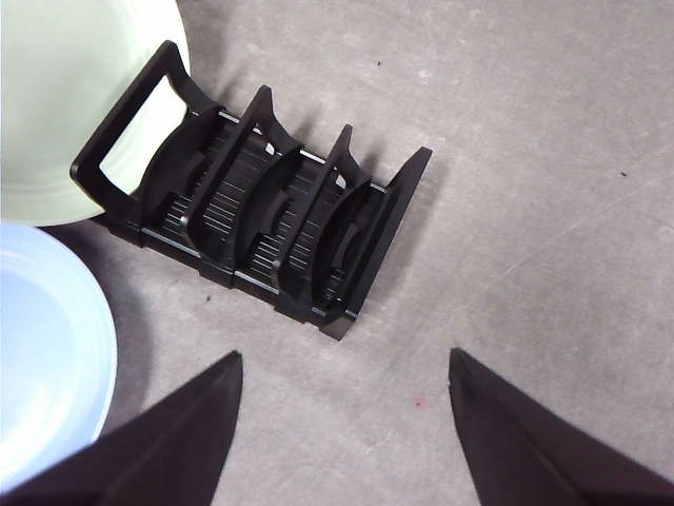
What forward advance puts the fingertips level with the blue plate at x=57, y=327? 162 mm
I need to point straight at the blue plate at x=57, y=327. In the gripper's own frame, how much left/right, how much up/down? 184 mm to the left and 83 mm down
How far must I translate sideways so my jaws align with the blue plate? 184 mm to the left
